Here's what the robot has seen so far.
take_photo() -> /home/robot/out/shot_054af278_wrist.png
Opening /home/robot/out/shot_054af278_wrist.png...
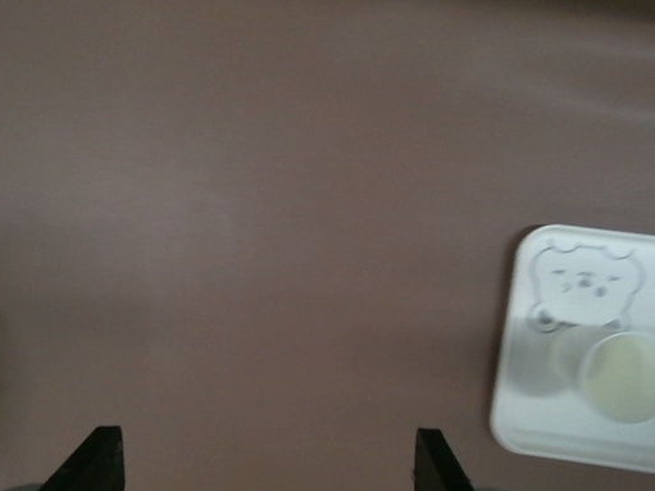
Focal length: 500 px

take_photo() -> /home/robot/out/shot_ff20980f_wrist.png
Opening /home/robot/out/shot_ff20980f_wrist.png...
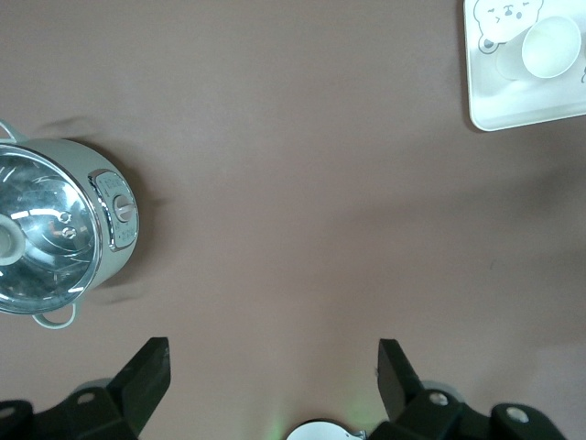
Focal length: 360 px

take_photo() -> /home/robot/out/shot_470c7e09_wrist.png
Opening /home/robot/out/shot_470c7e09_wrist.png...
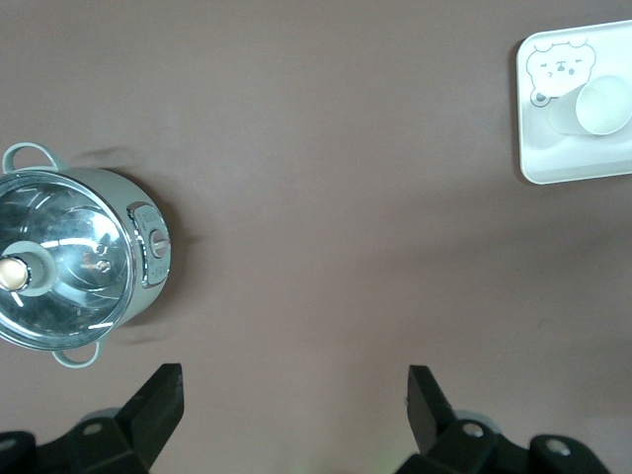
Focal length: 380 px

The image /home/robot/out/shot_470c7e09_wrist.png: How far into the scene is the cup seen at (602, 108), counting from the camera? Approximately 51.4 centimeters.
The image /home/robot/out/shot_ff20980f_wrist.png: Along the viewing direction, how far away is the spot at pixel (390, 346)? Approximately 14.1 centimeters.
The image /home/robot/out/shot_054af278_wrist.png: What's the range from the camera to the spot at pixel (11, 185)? About 50.1 centimeters from the camera.
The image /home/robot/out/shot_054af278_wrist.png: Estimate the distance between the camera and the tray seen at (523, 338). Maybe 48.6 centimeters.
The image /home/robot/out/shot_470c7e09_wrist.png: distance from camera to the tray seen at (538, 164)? The camera is 59.4 centimeters from the tray seen at (538, 164).
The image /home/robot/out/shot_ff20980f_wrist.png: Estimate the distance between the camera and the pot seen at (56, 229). 53.5 centimeters from the camera.
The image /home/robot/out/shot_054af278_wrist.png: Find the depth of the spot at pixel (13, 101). About 50.0 centimeters from the camera.
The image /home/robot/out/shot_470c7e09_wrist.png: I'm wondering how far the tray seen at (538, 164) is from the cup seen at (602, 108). Best guess: 10.8 centimeters.
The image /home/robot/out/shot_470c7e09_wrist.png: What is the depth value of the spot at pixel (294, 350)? Depth: 65.2 centimeters.
